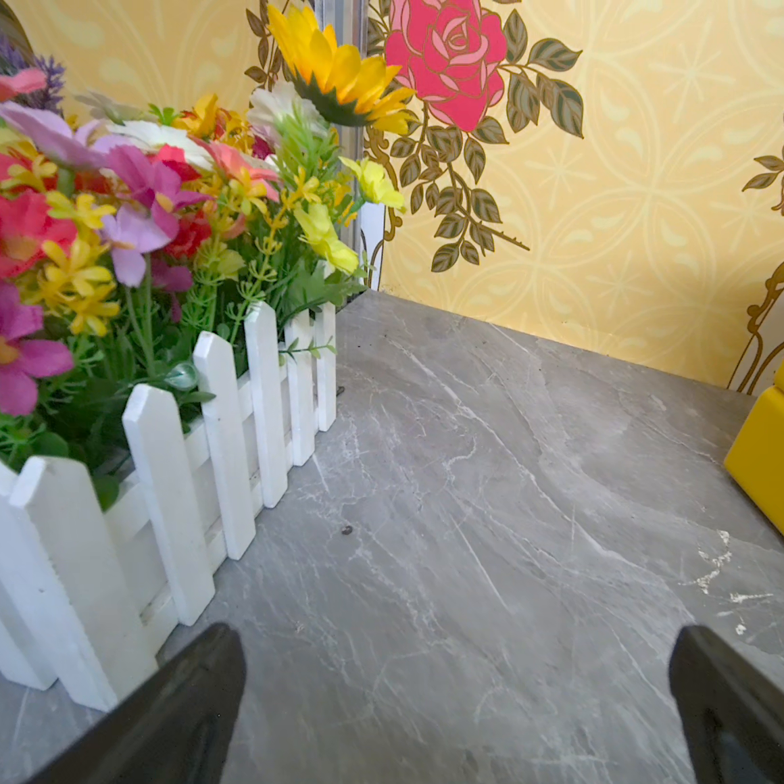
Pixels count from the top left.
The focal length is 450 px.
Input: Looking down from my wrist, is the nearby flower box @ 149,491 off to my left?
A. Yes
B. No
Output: A. Yes
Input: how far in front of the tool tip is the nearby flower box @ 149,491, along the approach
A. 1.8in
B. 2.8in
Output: B. 2.8in
